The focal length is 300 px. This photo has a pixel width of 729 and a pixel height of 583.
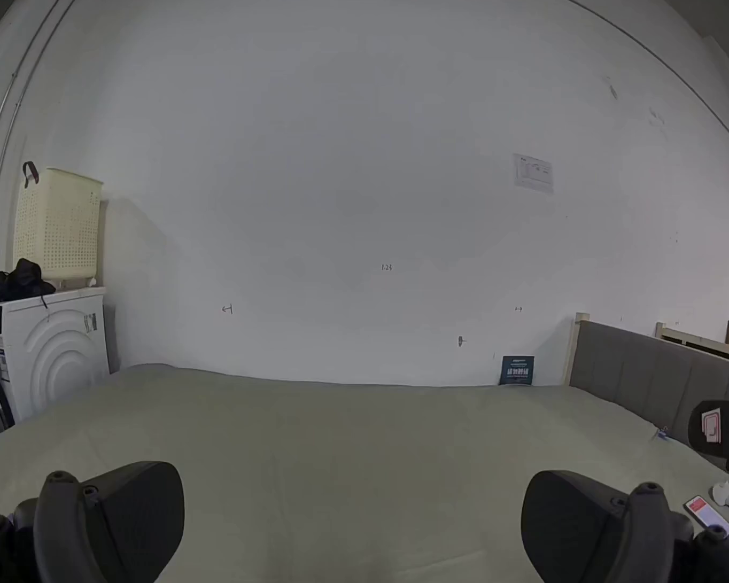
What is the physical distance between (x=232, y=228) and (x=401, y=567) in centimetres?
120.8

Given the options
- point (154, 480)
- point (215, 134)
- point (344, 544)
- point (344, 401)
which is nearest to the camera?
point (154, 480)

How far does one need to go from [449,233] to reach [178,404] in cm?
115.8

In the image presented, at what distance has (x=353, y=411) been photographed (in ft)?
2.845

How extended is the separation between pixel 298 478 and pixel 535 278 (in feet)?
3.991

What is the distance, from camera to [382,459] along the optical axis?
0.613 m

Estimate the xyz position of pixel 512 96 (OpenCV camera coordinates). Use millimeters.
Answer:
(710, -966, 1178)

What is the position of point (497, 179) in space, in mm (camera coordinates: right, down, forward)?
(574, -496, 1190)

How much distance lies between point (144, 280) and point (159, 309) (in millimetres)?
156

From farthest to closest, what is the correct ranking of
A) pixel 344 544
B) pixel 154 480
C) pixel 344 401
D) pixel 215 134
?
pixel 215 134 > pixel 344 401 > pixel 344 544 > pixel 154 480

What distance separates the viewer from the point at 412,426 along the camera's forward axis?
783 millimetres

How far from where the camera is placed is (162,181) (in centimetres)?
110.8

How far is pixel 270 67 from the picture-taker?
43.68 inches

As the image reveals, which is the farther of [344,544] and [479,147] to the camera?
[479,147]

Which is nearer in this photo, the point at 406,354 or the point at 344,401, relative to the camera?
the point at 344,401

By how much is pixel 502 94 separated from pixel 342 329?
1.335m

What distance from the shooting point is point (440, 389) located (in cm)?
109.9

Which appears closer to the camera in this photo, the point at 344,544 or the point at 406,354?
the point at 344,544

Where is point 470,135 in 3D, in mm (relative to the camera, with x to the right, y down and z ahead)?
(460, -691, 1176)

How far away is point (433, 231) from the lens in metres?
1.183

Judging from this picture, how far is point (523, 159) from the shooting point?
119.3cm

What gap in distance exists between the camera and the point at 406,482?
0.530 metres

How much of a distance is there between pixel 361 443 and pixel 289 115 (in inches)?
49.20
